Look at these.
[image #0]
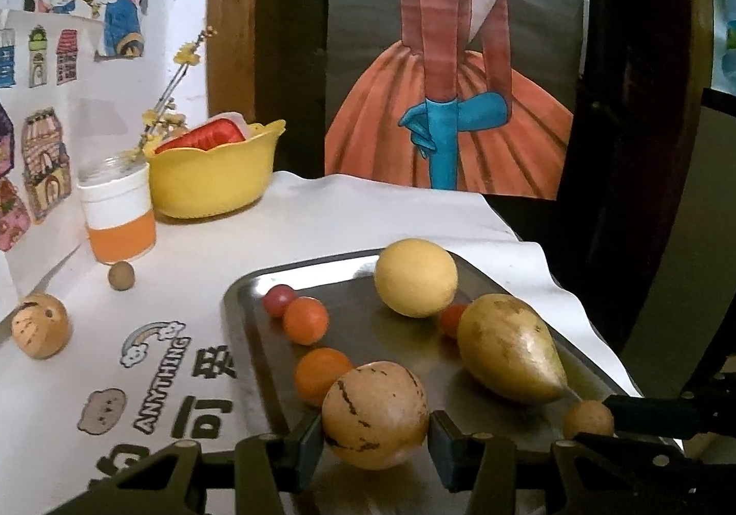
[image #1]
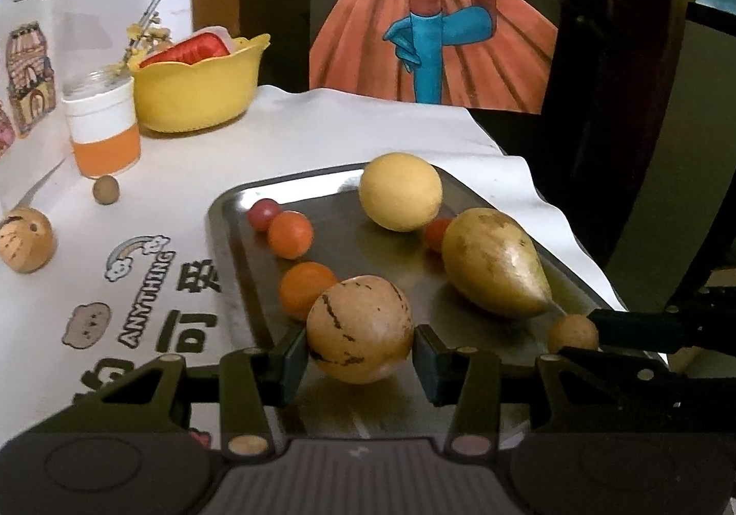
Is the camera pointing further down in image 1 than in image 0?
yes
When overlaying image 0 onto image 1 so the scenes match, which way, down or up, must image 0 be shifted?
up
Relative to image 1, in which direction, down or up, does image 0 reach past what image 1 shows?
up
